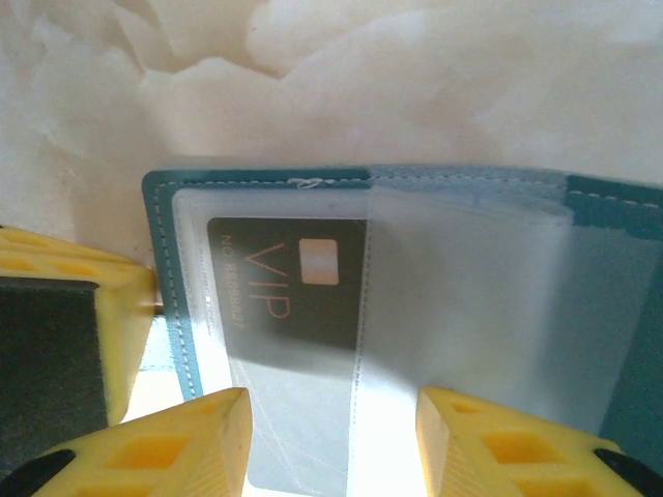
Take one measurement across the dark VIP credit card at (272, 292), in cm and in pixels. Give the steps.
Actual size ≈ 3.7 cm
Opposite edges: (216, 291), (359, 294)
Apparent size = √((359 - 216)² + (294 - 291)²) = 143 px
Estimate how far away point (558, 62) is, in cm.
7.9
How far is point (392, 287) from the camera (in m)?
0.09
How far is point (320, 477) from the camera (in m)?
0.12
